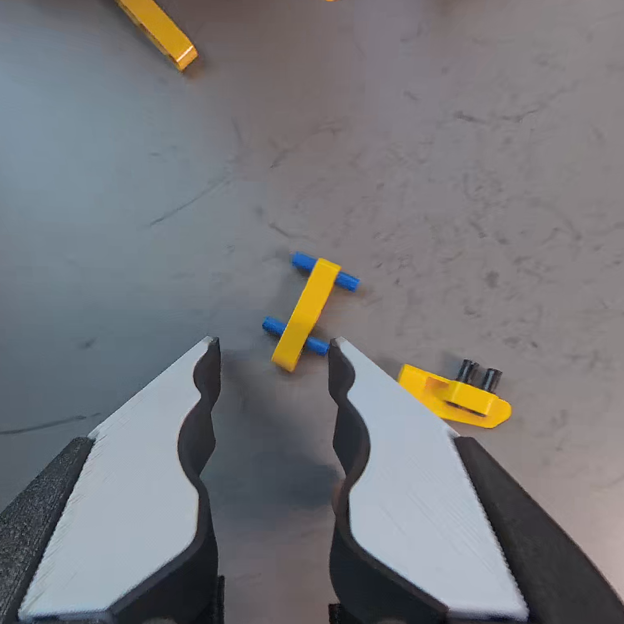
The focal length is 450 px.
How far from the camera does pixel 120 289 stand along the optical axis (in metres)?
0.164

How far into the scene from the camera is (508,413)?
0.492 ft

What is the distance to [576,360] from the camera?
0.157 meters

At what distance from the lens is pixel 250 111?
17.5cm

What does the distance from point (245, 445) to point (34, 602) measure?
0.329 feet

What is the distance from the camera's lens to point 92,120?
0.176 m

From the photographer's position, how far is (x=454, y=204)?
16.8 cm

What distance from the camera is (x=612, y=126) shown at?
0.565ft

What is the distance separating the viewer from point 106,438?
0.086 m

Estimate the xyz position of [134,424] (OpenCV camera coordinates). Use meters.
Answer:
(-0.039, 0.025, 0.091)

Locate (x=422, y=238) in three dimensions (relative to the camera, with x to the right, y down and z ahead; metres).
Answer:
(0.037, -0.022, 0.166)

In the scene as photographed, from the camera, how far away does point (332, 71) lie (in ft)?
0.583

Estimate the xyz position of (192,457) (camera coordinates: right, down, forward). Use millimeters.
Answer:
(-26, 32, 91)
